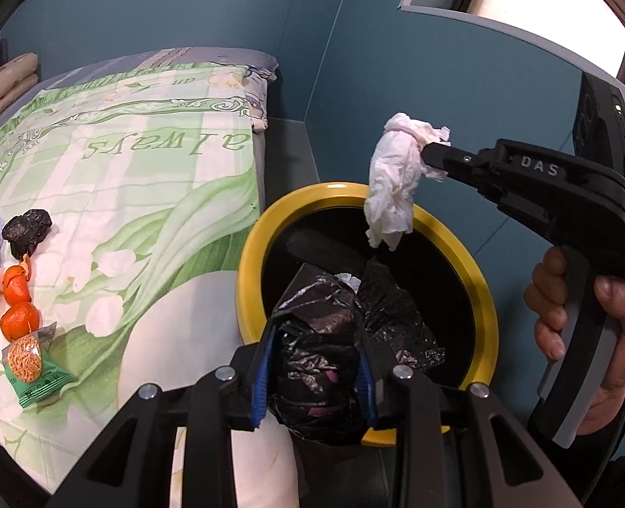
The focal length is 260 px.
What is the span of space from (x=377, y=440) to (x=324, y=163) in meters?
1.176

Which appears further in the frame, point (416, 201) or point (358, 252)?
point (416, 201)

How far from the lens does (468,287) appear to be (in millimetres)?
270

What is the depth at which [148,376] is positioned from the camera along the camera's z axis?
17.8 centimetres

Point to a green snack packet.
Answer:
(34, 370)

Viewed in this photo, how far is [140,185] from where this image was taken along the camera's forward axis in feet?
1.018

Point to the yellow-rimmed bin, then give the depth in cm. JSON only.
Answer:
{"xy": [254, 242], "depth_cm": 21.1}

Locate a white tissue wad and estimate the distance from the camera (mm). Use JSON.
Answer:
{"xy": [392, 183], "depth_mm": 144}

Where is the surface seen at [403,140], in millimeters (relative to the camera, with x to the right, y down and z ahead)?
(58, -73, 150)

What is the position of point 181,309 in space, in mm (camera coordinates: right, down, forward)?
(-127, 54, 227)

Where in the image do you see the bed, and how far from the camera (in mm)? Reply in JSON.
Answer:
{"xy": [152, 208], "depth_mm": 292}

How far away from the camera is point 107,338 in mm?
183

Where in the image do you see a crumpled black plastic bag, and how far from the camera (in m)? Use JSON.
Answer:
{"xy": [318, 352], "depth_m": 0.097}

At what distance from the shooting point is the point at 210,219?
1.009ft

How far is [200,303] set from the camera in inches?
9.34

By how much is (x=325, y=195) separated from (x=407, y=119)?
134 mm

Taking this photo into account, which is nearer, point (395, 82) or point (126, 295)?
point (126, 295)

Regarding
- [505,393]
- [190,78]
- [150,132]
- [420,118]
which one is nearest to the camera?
[505,393]

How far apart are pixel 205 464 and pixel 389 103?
80.8cm

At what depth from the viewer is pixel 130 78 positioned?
539mm

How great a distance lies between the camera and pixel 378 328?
131mm

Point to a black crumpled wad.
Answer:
(27, 231)

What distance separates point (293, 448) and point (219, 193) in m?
0.327
